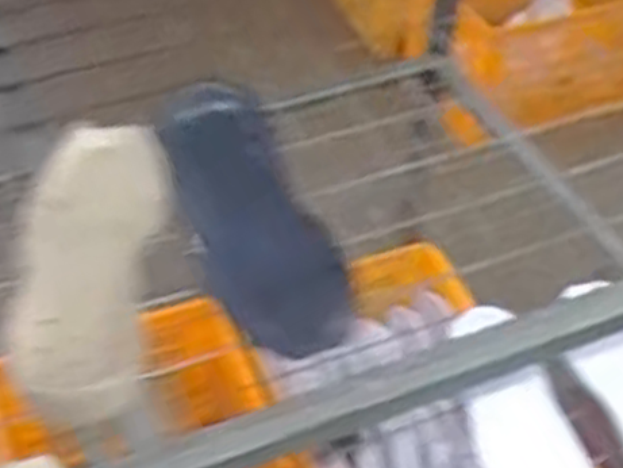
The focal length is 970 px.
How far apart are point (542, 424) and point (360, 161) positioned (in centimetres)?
48.5

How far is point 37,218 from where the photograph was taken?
79.4cm

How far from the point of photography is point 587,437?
117.1cm

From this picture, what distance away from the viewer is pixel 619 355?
3.836 ft

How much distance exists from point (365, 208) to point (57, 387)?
0.373 m

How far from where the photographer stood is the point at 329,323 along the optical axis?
0.696 metres

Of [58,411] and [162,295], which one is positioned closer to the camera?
[58,411]

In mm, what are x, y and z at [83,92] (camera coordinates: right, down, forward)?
(-254, -157, 1062)

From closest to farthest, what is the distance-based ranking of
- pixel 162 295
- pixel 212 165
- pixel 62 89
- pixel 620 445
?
1. pixel 162 295
2. pixel 212 165
3. pixel 62 89
4. pixel 620 445

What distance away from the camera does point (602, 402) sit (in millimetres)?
1167

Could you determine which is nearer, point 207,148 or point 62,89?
point 207,148

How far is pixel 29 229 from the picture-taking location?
0.799m

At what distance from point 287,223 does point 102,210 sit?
0.158 m

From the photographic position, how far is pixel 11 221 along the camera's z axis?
0.809 metres

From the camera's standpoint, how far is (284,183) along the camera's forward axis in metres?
0.832

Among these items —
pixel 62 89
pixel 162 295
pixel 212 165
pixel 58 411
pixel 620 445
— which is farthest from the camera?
pixel 620 445

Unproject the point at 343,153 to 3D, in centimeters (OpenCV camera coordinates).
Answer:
(2.9, -7.3, 87.8)

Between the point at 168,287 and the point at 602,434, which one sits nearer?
the point at 168,287

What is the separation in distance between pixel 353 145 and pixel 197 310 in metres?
0.253

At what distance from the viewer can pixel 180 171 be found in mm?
800

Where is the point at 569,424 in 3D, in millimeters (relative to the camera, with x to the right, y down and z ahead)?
(307, 227, 1177)

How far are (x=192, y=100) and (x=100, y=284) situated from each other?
0.704 ft

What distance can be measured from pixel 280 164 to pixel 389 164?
11.4cm
